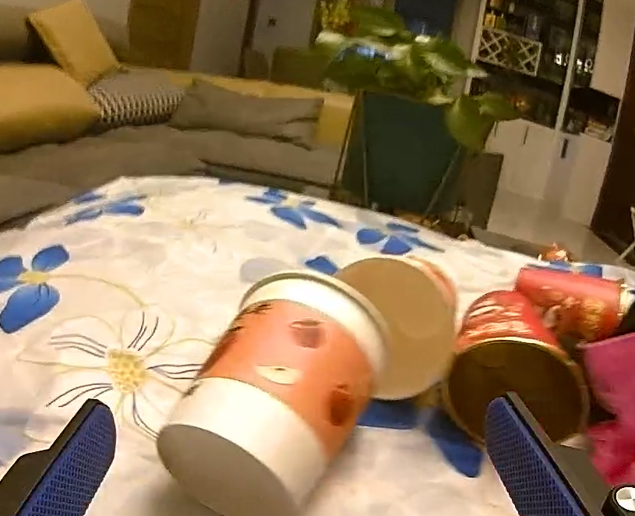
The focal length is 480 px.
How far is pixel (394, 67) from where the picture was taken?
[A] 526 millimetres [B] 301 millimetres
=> [A]
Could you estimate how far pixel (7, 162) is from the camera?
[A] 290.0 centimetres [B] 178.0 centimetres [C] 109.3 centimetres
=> [C]
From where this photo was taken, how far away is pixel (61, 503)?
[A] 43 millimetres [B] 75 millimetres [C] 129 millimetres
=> [B]
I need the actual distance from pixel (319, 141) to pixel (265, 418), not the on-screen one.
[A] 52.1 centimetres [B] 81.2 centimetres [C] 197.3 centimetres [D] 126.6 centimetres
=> [C]
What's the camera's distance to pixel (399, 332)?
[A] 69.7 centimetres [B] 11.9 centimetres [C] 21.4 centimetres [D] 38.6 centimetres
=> [C]
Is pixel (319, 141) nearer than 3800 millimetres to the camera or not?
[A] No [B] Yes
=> [B]
